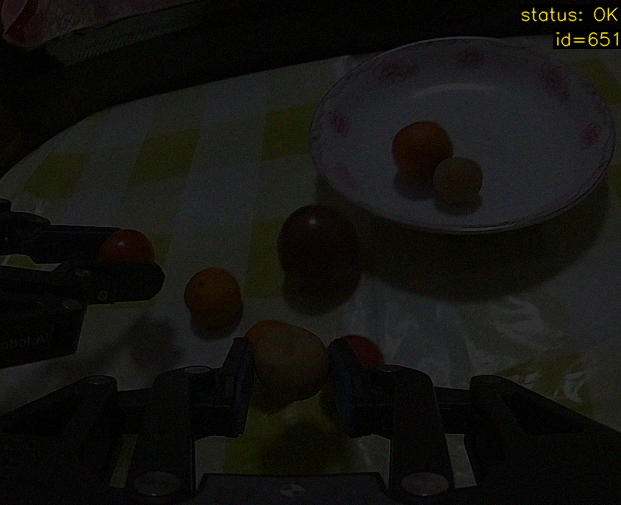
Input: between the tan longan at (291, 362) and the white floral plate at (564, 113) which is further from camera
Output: the white floral plate
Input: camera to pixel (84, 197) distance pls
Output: 0.345 meters
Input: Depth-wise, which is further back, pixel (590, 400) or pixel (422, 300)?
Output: pixel (422, 300)
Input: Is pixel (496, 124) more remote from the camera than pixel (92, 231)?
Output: yes
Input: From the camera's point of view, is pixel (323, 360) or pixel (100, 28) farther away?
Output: pixel (100, 28)
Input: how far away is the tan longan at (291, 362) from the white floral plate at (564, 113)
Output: 0.240 meters
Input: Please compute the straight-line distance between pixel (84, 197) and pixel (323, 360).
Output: 0.291 meters
